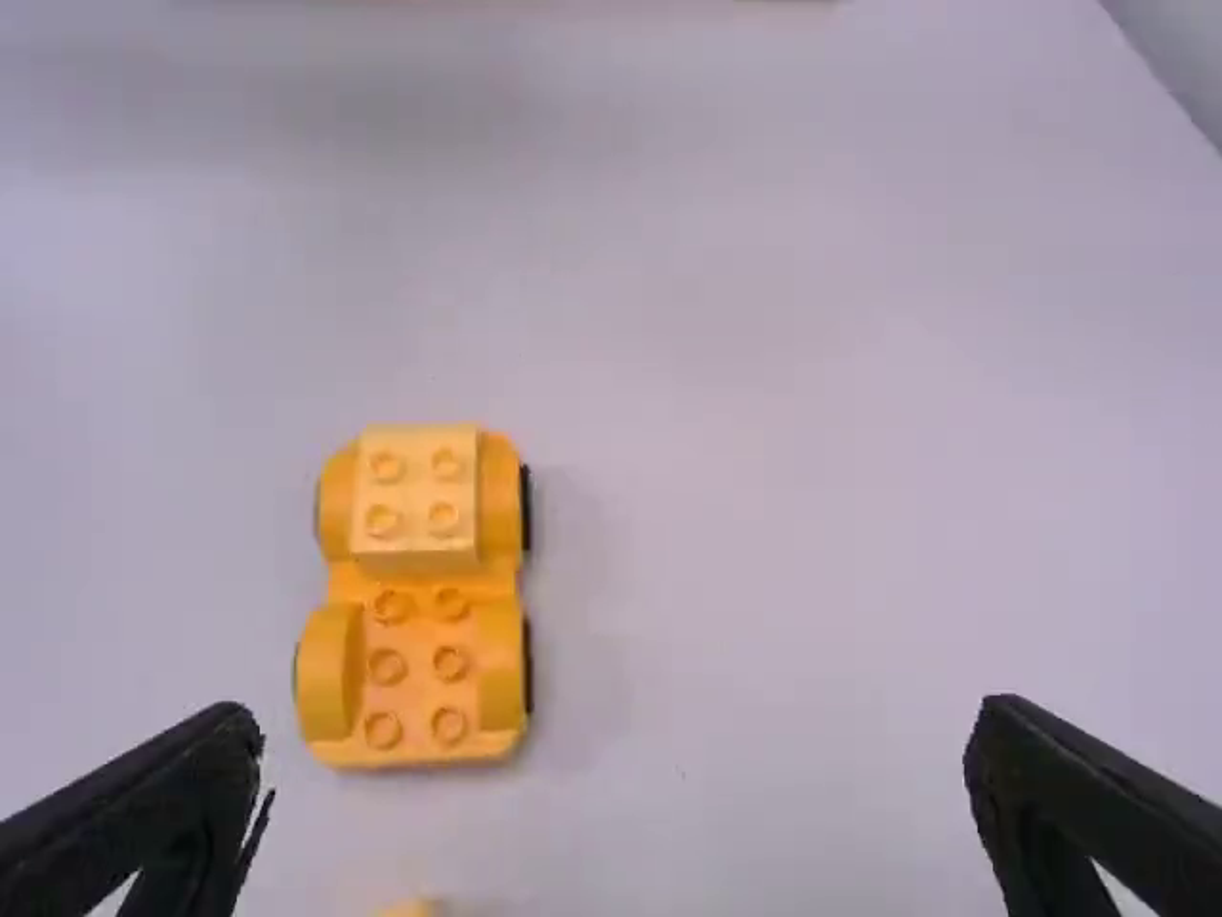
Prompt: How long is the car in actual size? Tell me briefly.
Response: Somewhere around 8.8cm.

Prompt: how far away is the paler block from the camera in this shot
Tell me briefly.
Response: Depth: 19.4cm.

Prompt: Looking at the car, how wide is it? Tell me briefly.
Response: Somewhere near 5.3cm.

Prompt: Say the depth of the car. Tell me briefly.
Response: Depth: 19.3cm.

